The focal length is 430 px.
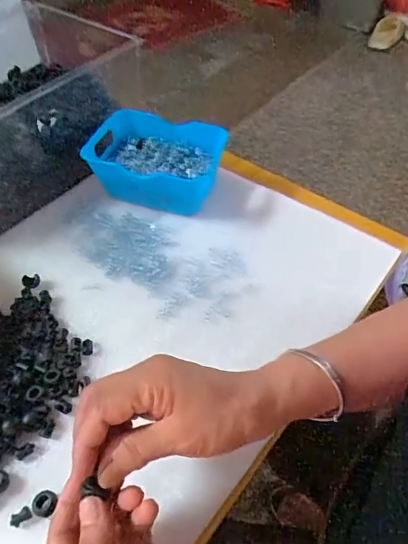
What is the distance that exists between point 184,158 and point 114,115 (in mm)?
98

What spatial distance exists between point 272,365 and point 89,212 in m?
0.31

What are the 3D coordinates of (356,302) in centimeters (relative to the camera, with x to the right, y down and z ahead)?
(15.9, 3.1, 45.1)

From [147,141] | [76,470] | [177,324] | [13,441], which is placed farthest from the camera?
[147,141]

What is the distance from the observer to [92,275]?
1.525 ft

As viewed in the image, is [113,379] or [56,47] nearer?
[113,379]

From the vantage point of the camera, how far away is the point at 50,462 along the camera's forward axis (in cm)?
35.6

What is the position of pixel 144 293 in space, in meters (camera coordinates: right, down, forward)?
(-0.062, 0.022, 0.445)

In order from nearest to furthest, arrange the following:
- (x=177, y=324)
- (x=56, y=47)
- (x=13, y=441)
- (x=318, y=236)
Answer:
(x=13, y=441) < (x=177, y=324) < (x=318, y=236) < (x=56, y=47)

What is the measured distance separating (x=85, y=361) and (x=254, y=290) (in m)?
0.18

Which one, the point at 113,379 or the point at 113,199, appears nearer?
the point at 113,379

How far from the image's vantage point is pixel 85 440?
10.05 inches

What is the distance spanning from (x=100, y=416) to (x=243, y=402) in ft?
0.29

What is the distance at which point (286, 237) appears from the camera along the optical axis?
0.49m

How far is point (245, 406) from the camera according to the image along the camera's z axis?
0.28m

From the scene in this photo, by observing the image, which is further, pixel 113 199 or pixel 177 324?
pixel 113 199

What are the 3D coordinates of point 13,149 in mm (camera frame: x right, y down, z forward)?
(-210, -135, 478)

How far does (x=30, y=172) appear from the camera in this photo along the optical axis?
49.6cm

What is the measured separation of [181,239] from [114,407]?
0.867 ft

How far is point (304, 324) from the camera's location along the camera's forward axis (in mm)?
440

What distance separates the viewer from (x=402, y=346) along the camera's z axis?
1.067 feet

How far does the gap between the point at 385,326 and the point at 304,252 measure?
15.8 cm

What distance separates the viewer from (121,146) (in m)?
0.52
